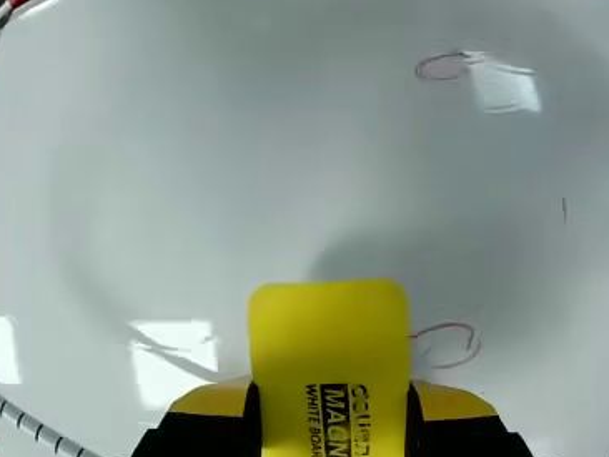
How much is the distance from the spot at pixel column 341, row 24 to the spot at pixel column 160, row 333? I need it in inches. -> ~8.1in
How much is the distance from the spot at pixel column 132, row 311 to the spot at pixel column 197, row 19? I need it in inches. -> ~7.2in
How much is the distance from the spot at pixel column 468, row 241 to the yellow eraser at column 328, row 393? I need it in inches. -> ~4.7in
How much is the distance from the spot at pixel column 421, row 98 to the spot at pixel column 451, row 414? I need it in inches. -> ~6.4in
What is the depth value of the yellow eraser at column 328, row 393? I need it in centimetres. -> 9.1cm from the camera.
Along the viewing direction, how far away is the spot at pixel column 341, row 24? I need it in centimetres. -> 18.8cm or so.
